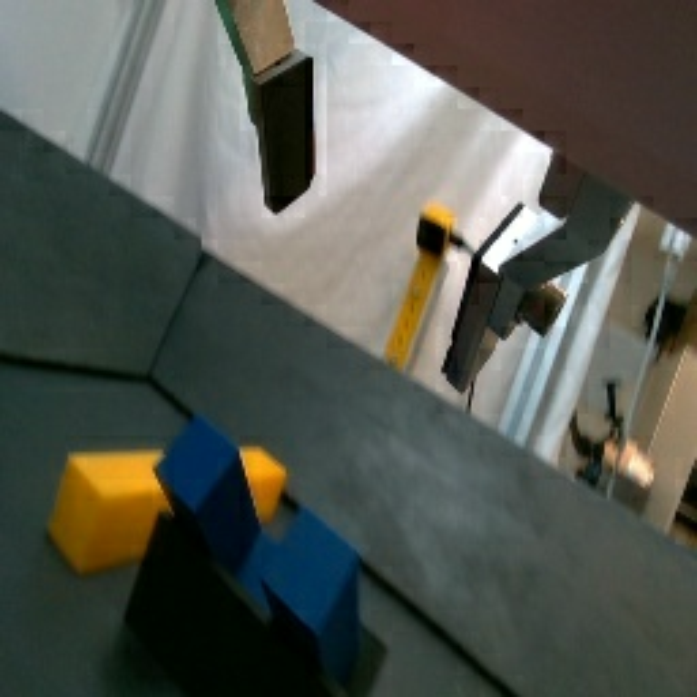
- Is the spot at pixel (251, 592) nearer to the point the photo was taken from than the spot at pixel (485, 172)? Format: JSON
- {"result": true}
- Measure the spot at pixel (341, 341) to the spot at pixel (44, 227), straight line. I need it in cm. Format: JSON
- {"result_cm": 35.5}
- what depth is the spot at pixel (44, 227) at
I need it in cm. Format: JSON
- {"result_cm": 45.4}
- Check if the spot at pixel (445, 507) is closer to camera than the spot at pixel (575, 368). Format: JSON
- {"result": true}
- Which is the more faraway one, the spot at pixel (341, 341) or the spot at pixel (88, 137)? Format: JSON
- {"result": "spot at pixel (88, 137)"}
